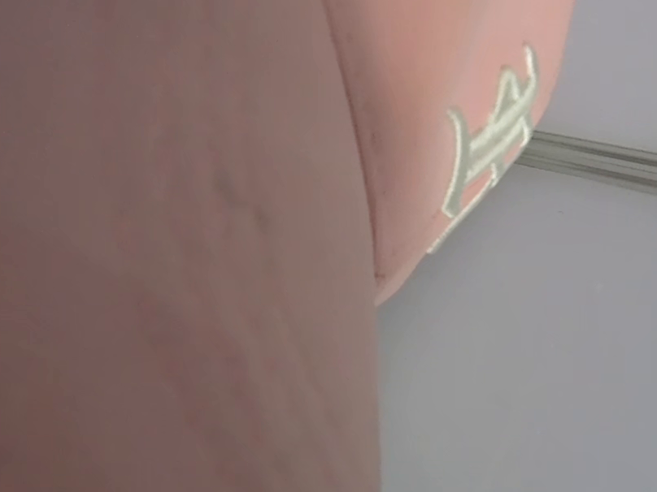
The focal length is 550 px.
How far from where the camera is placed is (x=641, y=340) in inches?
18.82

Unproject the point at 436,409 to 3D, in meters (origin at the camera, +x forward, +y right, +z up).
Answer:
(0.497, 0.100, -0.139)

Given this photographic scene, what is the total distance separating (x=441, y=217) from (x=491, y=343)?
0.40 meters

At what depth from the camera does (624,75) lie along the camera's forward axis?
56.5cm

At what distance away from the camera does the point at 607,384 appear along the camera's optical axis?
46.2 centimetres

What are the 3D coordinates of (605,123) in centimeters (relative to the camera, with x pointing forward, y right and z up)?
(61.3, 32.1, 13.2)

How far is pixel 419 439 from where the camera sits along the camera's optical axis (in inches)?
18.99

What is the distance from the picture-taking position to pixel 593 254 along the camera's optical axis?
55.0 cm

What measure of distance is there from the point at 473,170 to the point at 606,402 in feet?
1.25

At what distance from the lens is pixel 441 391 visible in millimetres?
508

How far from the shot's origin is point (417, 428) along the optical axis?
19.30 inches

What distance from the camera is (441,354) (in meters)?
0.53

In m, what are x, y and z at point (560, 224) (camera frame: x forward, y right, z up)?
(0.587, 0.256, 0.022)

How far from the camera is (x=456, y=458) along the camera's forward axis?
46.4cm
